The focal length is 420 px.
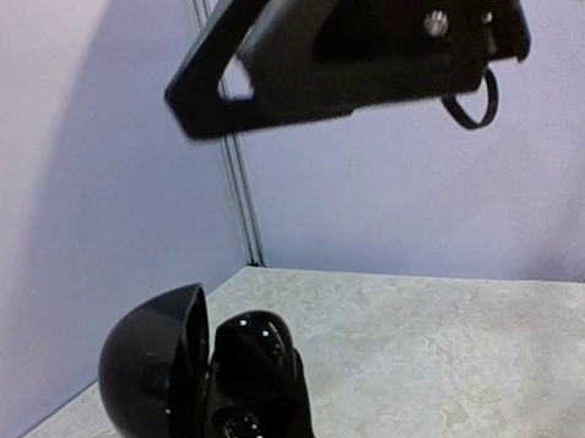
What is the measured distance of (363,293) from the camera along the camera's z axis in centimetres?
72.2

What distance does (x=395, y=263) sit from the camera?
825 mm

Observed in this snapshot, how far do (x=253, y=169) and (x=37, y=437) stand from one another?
68.2 centimetres

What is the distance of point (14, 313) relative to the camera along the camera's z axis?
1.579ft

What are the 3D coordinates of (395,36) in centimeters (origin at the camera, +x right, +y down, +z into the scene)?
(3.0, -5.2, 10.9)

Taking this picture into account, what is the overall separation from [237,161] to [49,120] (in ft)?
1.473

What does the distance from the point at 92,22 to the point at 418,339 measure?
0.718 meters

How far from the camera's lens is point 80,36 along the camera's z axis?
577 millimetres

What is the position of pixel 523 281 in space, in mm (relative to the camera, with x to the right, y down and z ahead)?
(437, 111, 704)

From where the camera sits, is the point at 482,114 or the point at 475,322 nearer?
the point at 475,322

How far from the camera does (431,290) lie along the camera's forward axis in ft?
2.256

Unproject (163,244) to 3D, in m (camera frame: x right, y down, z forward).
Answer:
(-0.237, 0.047, 0.742)

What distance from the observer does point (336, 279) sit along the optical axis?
791mm

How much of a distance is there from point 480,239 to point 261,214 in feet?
1.565

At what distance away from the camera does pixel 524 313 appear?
0.560 metres

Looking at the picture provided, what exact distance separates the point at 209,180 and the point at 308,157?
0.695ft

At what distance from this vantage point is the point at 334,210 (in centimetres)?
85.3

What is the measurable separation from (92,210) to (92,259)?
0.258 ft

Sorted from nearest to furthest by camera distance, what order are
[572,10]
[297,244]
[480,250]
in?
[572,10], [480,250], [297,244]

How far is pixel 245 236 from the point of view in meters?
0.966

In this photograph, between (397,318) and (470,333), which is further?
(397,318)

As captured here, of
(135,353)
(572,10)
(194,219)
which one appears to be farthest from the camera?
(194,219)

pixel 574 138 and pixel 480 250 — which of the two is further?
pixel 480 250
